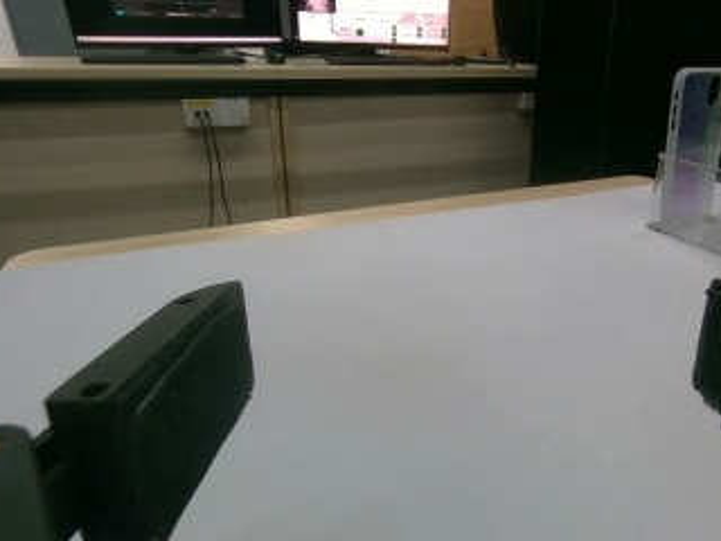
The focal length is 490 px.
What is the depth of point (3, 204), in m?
1.174
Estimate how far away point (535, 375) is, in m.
0.271
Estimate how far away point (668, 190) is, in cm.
45.7
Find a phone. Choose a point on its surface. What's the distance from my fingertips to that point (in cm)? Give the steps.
Where the fingertips would meet: pixel (466, 303), depth ~ 11.4 cm
Phone: pixel (704, 84), depth ~ 45.6 cm
Ahead = object depth - fingertip depth = 45.6 - 11.4 = 34.2 cm
Right of the fingertips ~ 25.3 cm
Down from the fingertips ~ -18.3 cm
Total distance = sqrt(ahead**2 + right**2 + down**2) = sqrt(34.2**2 + 25.3**2 + (-18.3)**2) = 46.3 cm
